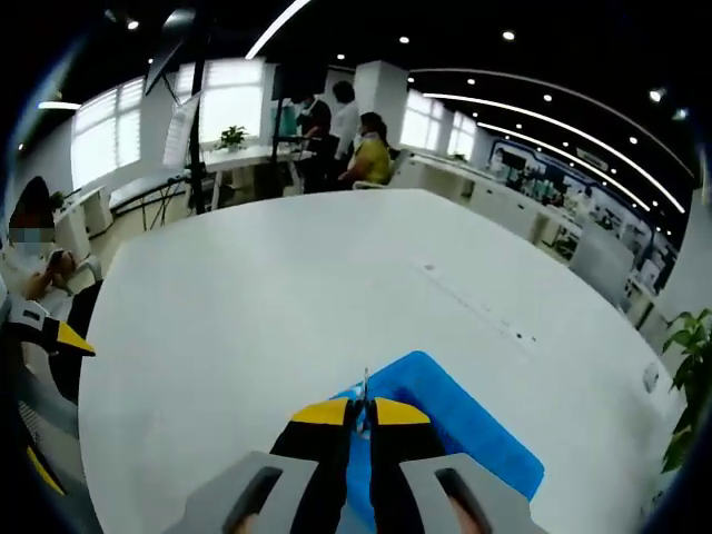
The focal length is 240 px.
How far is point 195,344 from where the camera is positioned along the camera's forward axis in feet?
0.708

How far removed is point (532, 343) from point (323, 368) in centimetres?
30.9

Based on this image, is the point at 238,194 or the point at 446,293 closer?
the point at 446,293

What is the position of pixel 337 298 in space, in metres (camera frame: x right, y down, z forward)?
(-0.029, 0.020, 0.317)

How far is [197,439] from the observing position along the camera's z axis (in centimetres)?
13.5

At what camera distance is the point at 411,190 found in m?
0.928

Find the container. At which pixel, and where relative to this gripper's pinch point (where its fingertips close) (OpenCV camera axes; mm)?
[451,415], offset (77, 54, 47)

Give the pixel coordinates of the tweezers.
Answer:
(364, 392)

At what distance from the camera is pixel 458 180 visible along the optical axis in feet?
9.765

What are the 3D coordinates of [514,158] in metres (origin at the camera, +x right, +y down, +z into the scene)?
(3.045, -2.464, 3.385)

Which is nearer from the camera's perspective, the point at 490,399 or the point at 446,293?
the point at 490,399

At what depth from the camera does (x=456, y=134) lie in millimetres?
4415

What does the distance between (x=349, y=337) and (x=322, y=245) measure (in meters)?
0.223

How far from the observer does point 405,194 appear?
2.793 ft

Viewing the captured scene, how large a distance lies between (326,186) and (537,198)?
3.951 metres

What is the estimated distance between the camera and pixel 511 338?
0.289 metres

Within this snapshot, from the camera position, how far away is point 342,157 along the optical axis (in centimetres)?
201.1

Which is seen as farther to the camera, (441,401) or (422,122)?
(422,122)

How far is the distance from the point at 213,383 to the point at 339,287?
0.212 metres
